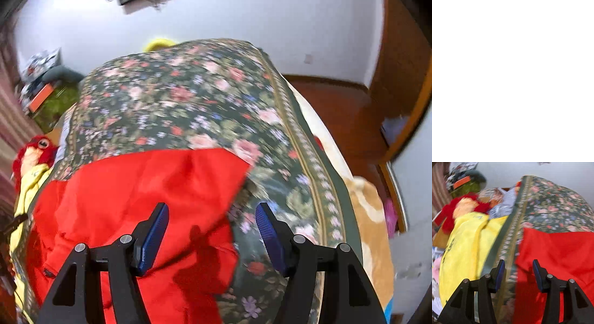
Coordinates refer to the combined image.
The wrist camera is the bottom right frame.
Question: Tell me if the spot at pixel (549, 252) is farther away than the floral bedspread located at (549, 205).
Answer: no

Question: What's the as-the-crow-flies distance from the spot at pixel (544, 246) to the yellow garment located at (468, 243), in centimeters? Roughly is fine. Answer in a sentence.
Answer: The 3D distance between the spot at pixel (544, 246) and the yellow garment located at (468, 243) comes to 20 cm.

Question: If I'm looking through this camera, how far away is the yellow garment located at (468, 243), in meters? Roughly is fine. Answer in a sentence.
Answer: In this image, the depth of the yellow garment located at (468, 243) is roughly 0.17 m.

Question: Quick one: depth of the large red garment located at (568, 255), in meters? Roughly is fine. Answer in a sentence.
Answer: The distance between the lens and the large red garment located at (568, 255) is 0.17 m.

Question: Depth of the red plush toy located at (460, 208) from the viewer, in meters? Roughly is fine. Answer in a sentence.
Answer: In this image, the depth of the red plush toy located at (460, 208) is roughly 0.29 m.

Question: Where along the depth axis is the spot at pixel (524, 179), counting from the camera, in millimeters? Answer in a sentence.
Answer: Looking through the camera, the spot at pixel (524, 179) is about 371 mm away.

